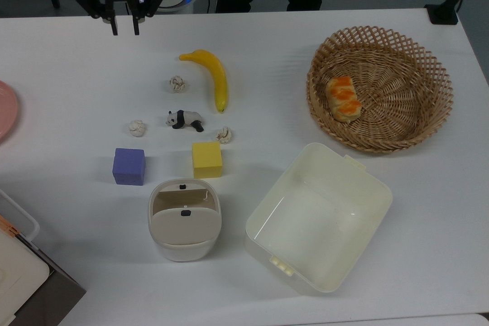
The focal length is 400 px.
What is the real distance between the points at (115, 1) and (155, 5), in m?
0.058
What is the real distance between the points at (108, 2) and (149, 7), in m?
0.061
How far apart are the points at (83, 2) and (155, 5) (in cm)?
10.3
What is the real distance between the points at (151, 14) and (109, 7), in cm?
6.5
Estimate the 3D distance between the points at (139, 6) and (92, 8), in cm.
7.1
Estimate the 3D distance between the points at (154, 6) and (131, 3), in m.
0.035
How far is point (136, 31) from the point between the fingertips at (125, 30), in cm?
2.4
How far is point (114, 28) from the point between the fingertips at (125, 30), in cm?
2.6
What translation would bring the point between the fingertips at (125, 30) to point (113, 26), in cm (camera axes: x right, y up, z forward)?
-1.4, -0.2, -2.4
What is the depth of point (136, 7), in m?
0.595
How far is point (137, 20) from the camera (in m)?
0.627
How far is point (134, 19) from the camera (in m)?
0.629
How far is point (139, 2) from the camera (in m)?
0.620
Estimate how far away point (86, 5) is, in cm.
59.1
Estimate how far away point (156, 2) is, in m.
0.594
